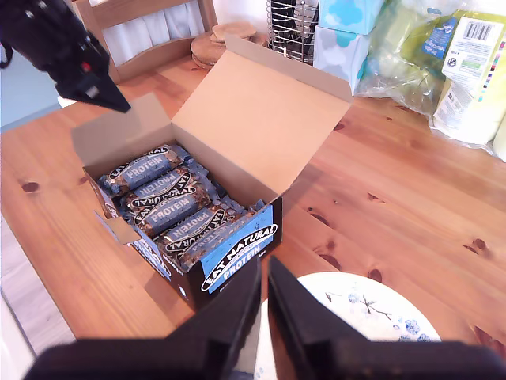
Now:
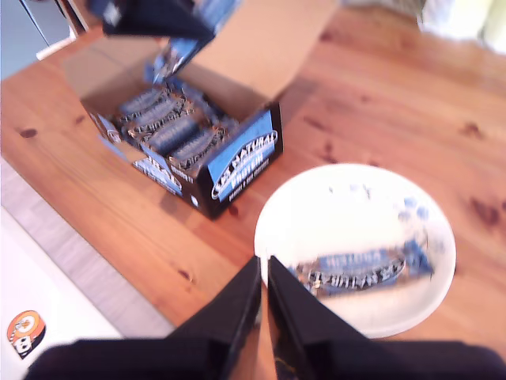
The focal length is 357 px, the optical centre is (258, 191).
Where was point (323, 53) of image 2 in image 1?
[333, 141]
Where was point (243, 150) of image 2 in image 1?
[240, 243]
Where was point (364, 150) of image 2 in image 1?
[365, 253]
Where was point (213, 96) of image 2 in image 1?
[217, 176]
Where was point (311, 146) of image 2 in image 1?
[311, 241]
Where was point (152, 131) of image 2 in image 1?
[150, 207]
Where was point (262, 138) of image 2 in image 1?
[261, 232]
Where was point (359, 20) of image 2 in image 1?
[371, 113]
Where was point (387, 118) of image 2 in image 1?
[391, 220]
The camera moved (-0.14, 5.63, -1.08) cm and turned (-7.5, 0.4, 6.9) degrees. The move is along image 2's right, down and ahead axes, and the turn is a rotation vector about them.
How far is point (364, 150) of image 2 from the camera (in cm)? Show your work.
Same point in image 1: (365, 253)
Lens distortion: small
With the camera's turn undone = (365, 253) rotated by (7.5, -0.4, -6.9) degrees = (365, 193)
Disparity in y = 193 - 150 = 43 px
Pixels from centre = 193 - 191 = 2 px
Depth = (focal length * move down - pixels from centre * move ahead) / disparity = (357 * 5.63 - 2 * (-1.08)) / 43 = (2009.91 - (-2.16)) / 43 = 2012.07 / 43 = 46.8 cm
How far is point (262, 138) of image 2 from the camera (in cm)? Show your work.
Same point in image 1: (261, 232)
Lens distortion: small
With the camera's turn undone = (261, 232) rotated by (7.5, -0.4, -6.9) degrees = (261, 185)
Disparity in y = 185 - 138 = 47 px
Pixels from centre = 185 - 191 = -6 px
Depth = (focal length * move down - pixels from centre * move ahead) / disparity = (357 * 5.63 - (-6) * (-1.08)) / 47 = (2009.91 - 6.48) / 47 = 2003.43 / 47 = 42.6 cm
